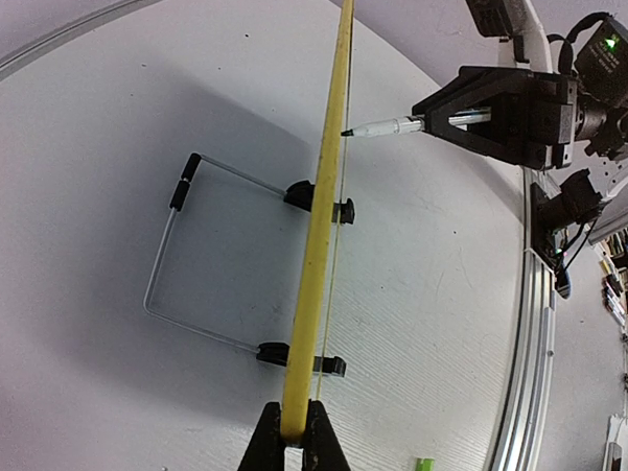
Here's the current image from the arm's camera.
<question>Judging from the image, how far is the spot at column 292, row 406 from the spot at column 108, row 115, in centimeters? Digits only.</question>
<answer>33.8</answer>
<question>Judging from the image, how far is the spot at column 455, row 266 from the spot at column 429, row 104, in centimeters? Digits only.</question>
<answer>28.0</answer>
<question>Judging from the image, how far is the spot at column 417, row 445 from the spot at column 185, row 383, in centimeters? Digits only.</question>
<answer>23.2</answer>
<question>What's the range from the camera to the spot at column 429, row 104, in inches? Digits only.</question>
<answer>8.3</answer>
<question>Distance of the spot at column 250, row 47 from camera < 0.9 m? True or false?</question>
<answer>true</answer>
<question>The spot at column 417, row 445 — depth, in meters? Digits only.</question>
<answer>0.303</answer>
